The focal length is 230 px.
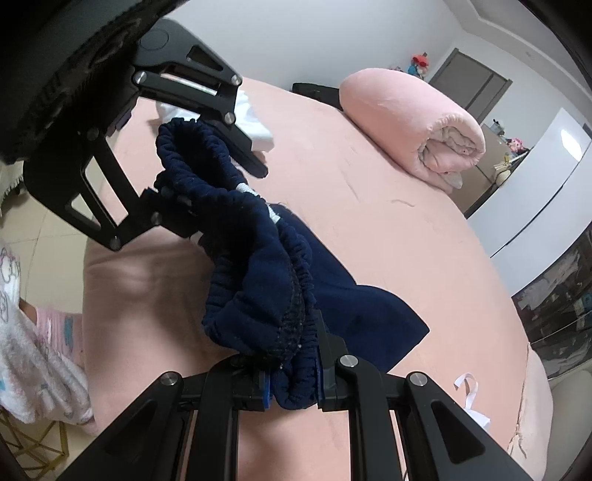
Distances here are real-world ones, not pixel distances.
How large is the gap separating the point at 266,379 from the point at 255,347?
1.3cm

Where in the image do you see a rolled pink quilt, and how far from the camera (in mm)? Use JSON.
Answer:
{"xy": [414, 118], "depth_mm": 646}

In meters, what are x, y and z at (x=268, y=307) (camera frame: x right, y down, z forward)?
(-0.009, 0.016, 0.075)

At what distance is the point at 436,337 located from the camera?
320mm

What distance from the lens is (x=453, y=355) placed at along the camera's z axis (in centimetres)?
31.4

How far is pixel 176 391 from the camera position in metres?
0.06

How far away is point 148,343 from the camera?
6.05 inches

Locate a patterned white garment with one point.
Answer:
(33, 355)

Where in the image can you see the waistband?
(259, 281)

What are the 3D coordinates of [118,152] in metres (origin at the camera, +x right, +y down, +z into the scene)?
(-0.263, -0.158, 0.241)

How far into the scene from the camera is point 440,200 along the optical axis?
0.89 metres

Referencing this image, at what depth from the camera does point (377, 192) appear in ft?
1.75

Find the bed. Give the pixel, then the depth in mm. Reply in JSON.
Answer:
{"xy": [388, 221], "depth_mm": 465}

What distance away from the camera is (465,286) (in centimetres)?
50.0

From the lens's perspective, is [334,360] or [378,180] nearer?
[334,360]

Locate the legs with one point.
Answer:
[355, 307]

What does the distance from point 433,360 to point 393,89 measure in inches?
37.91

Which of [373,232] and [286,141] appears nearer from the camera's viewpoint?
[373,232]

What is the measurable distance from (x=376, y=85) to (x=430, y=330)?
971 millimetres

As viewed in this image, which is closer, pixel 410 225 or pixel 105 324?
pixel 105 324

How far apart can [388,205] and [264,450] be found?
0.54 meters

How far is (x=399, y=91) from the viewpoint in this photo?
682mm
